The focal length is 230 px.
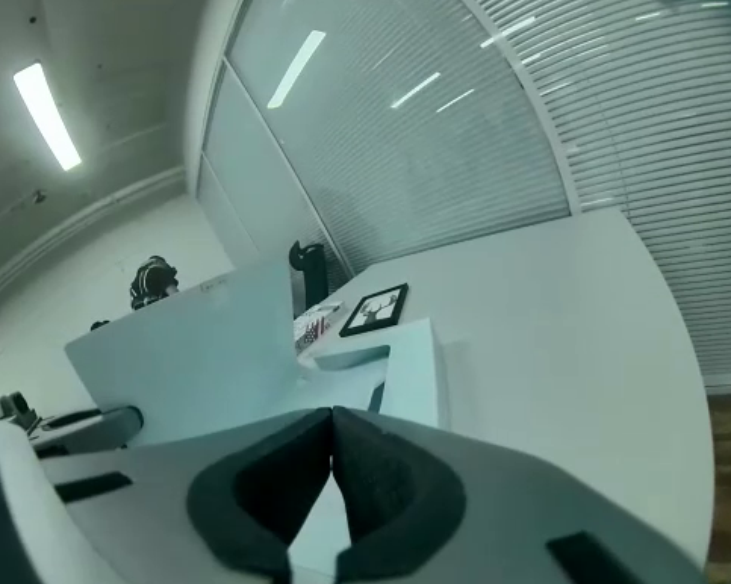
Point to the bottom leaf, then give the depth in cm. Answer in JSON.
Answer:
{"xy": [412, 366], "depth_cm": 26.3}

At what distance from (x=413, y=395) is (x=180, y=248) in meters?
3.311

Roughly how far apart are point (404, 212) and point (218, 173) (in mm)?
1856

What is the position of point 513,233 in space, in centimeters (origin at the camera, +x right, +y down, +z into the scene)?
(44.1, -17.1, 62.3)

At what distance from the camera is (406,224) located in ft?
3.082

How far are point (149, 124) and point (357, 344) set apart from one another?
10.180ft

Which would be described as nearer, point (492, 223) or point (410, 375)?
point (410, 375)

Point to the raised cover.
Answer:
[189, 354]

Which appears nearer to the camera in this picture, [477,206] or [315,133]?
[477,206]

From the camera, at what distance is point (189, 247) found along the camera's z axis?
96.03 inches

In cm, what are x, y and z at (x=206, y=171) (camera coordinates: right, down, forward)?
(-159.2, -126.8, 185.8)

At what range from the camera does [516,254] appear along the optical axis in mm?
506

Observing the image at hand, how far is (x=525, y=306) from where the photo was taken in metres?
0.346

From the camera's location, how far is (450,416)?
238 mm

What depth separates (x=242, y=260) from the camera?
242.6cm

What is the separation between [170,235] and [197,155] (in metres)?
1.209

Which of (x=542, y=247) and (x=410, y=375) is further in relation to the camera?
(x=542, y=247)

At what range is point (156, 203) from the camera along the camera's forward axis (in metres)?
2.203

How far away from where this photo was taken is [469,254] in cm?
64.7
